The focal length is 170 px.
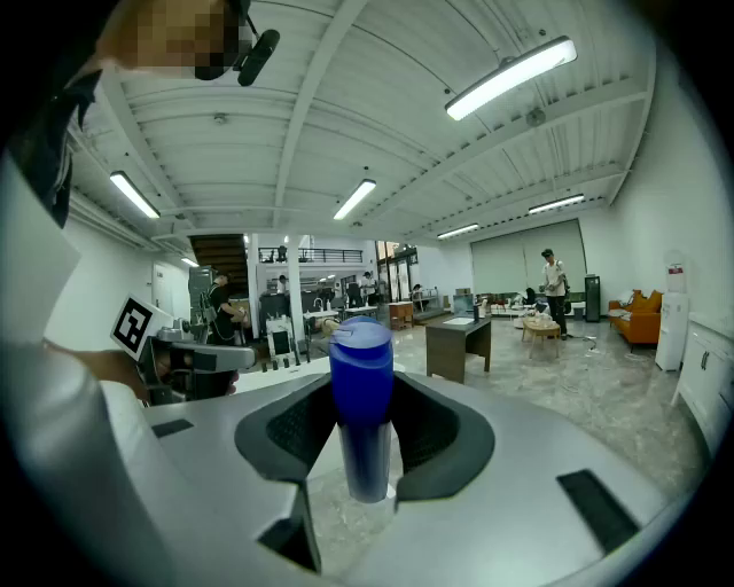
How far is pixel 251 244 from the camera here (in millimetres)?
3358

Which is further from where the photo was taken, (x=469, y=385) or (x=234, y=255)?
(x=234, y=255)

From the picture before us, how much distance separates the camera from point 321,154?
1754mm

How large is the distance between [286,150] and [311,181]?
872 millimetres

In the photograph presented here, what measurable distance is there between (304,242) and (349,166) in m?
3.74

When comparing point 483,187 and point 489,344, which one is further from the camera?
point 483,187

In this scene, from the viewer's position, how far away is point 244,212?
8.901 ft

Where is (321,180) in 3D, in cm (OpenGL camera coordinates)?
(-67.4, 163.1, -228.0)

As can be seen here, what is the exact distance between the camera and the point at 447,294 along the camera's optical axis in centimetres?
518.1

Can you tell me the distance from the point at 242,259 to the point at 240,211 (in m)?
1.51

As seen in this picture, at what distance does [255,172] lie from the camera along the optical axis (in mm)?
1795

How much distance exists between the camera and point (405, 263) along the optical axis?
17.574 ft

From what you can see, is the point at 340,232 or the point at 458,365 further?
the point at 340,232

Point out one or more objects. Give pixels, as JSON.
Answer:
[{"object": "bottle", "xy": [361, 396]}]

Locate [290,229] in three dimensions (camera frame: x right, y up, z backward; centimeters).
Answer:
(-166.2, 131.9, -348.4)

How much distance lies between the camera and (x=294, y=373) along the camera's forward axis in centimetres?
132.0

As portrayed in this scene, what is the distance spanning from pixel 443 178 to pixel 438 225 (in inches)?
93.93

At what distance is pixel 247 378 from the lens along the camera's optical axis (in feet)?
3.79
